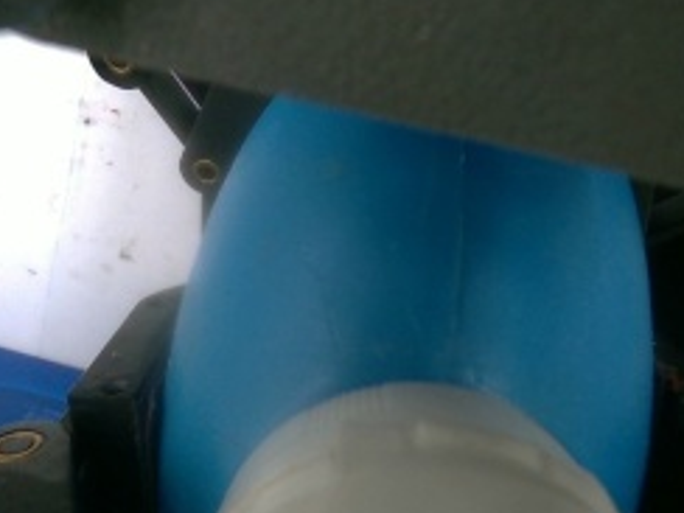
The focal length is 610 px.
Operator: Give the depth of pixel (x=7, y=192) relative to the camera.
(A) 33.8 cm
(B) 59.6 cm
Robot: (A)
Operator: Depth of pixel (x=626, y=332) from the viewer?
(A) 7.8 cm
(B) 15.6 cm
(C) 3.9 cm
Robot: (A)
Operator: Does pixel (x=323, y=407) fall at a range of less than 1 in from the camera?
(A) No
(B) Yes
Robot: (A)
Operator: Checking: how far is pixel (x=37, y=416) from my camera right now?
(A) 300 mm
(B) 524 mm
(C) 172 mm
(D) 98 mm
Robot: (A)
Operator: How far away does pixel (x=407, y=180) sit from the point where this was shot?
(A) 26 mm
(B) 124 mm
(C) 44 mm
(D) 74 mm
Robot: (D)
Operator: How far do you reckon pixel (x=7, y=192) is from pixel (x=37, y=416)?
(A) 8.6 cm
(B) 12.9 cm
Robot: (B)
